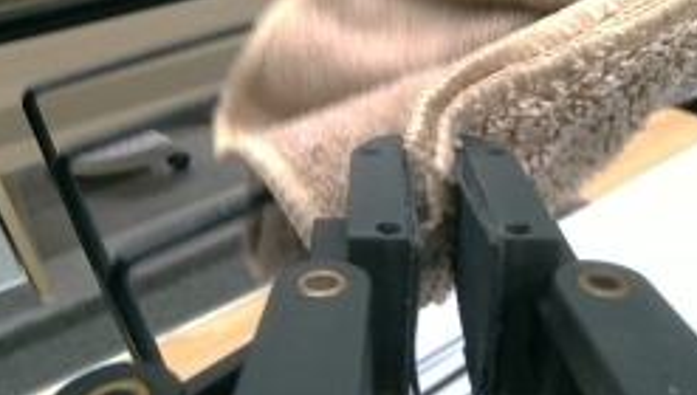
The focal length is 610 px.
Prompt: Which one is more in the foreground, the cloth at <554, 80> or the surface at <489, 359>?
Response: The surface at <489, 359> is the nearer one.

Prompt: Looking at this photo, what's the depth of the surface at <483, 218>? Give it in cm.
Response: The depth is 8 centimeters.

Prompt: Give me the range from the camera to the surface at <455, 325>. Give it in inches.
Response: I'd estimate 17 inches.

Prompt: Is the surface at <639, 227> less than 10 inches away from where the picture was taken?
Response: no

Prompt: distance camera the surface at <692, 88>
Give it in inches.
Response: 6 inches or so.

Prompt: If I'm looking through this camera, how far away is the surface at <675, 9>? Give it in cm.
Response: Maybe 14 centimeters.

